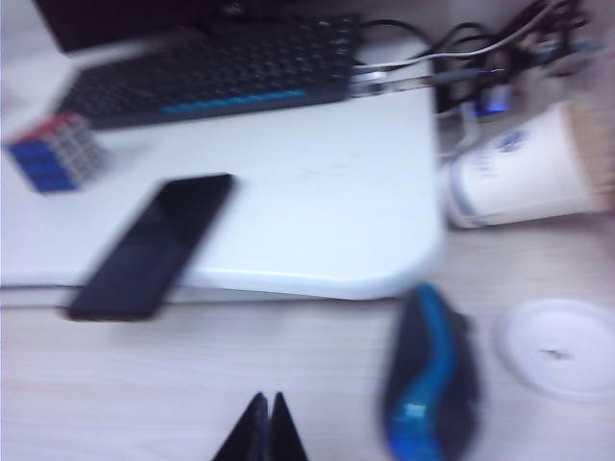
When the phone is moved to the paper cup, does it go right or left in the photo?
right
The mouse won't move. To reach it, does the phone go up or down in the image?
down
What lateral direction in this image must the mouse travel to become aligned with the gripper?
left
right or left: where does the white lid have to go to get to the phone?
left
